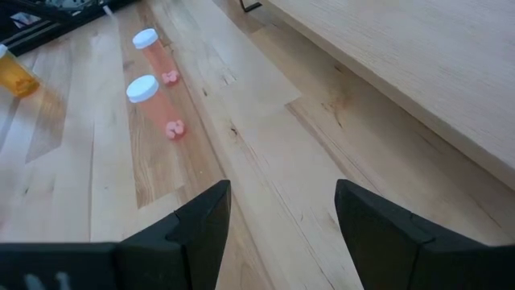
Along the image's vertical axis, the pinkish bottle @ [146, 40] is displaced from the white cap @ [142, 89] in this direction: up.
In order to be centred horizontally, the pinkish bottle would have to be shifted to the right.
